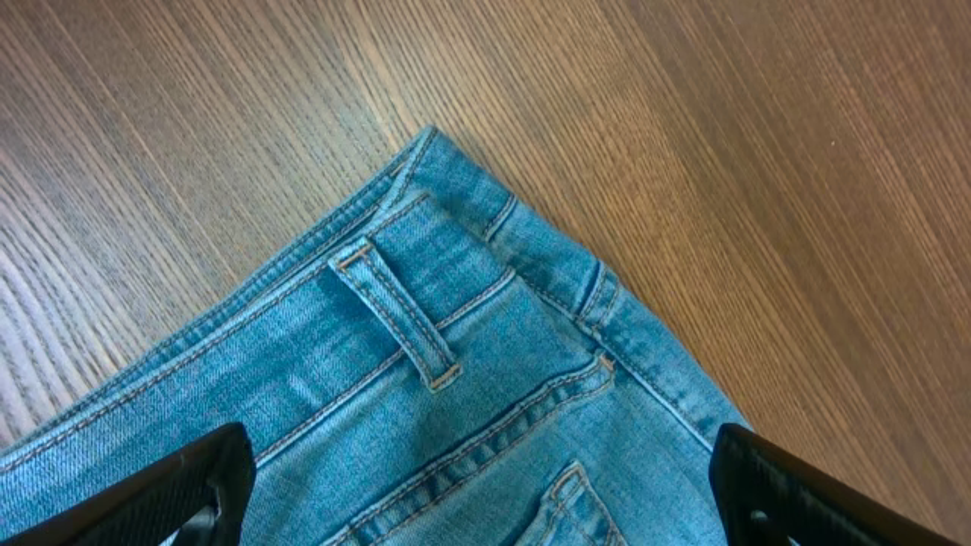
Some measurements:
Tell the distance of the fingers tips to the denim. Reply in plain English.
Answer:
About 3.2 inches.
